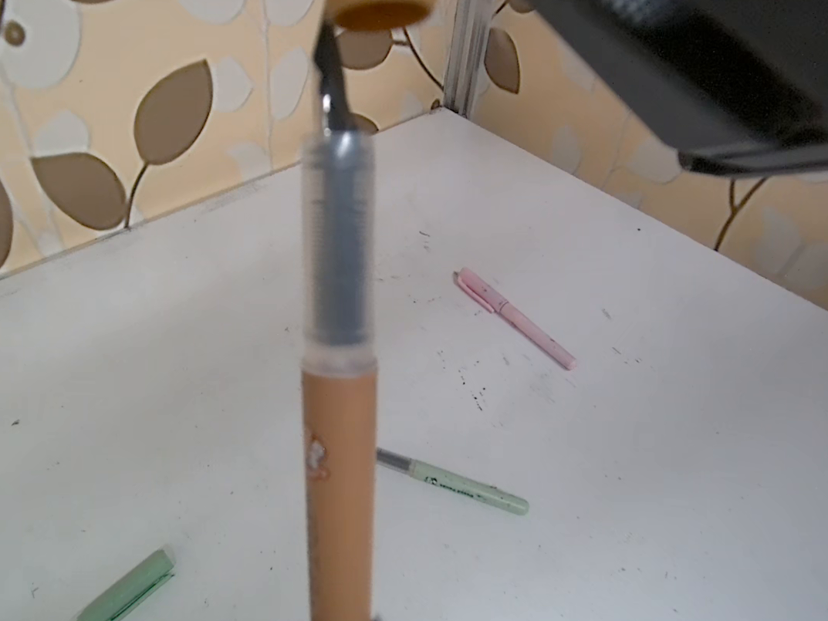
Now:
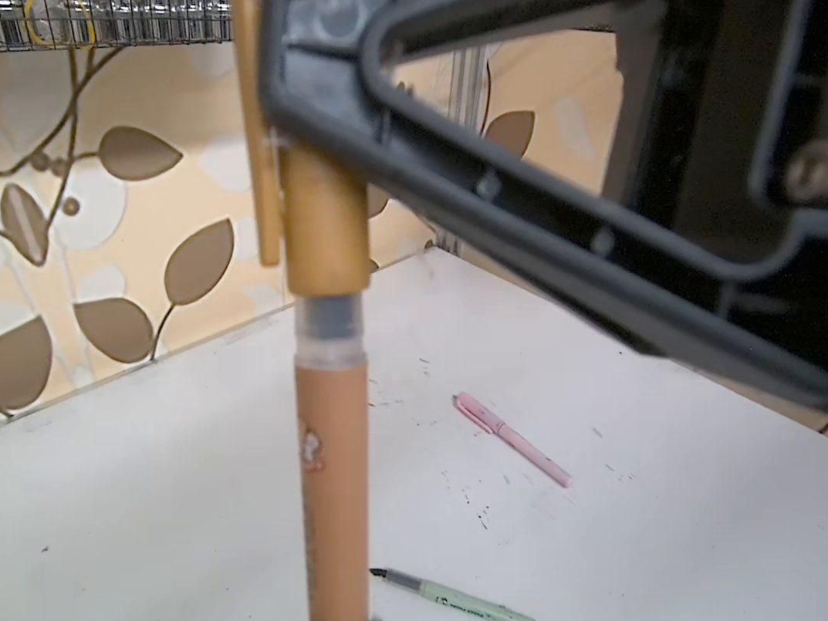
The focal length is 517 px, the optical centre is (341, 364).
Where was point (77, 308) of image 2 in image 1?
[35, 163]
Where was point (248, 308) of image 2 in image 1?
[233, 171]
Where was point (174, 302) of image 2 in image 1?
[148, 160]
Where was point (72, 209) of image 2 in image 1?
[17, 37]
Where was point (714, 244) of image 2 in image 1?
moved
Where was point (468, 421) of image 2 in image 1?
[468, 299]
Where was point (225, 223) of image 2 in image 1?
[201, 65]
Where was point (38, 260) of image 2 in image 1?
out of view
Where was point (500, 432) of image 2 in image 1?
[502, 311]
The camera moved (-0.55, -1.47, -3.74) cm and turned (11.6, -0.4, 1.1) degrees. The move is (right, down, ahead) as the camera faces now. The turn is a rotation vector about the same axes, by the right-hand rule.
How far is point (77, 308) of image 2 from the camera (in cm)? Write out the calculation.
Match in image 1: (35, 163)
Lens distortion: small, but non-square pixels can throw off triangulation
Depth ≈ 56.6 cm
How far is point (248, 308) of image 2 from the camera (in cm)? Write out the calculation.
Match in image 1: (233, 171)
Lens distortion: small, but non-square pixels can throw off triangulation
Depth ≈ 70.5 cm
